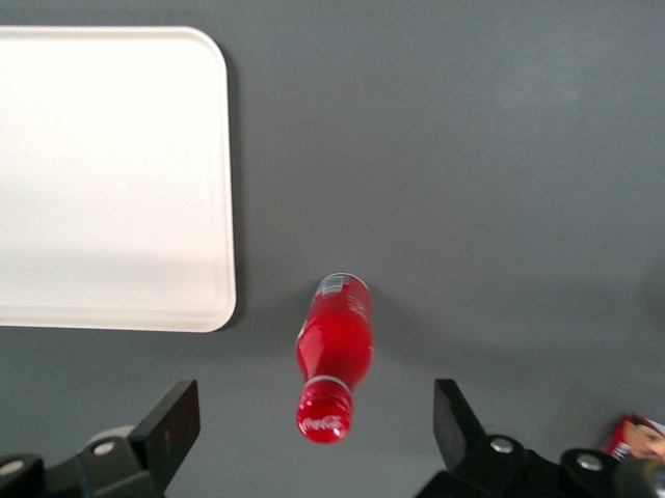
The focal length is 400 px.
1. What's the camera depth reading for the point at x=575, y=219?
approx. 356 mm
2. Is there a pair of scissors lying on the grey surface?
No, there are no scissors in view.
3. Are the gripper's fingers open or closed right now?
The gripper is open, with a wide gap between its two black fingers.
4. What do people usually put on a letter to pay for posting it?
A postage stamp
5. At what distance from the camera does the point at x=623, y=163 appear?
approx. 344 mm
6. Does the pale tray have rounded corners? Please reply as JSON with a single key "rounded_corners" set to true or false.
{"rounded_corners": true}
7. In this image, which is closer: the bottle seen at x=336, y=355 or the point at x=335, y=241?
the bottle seen at x=336, y=355
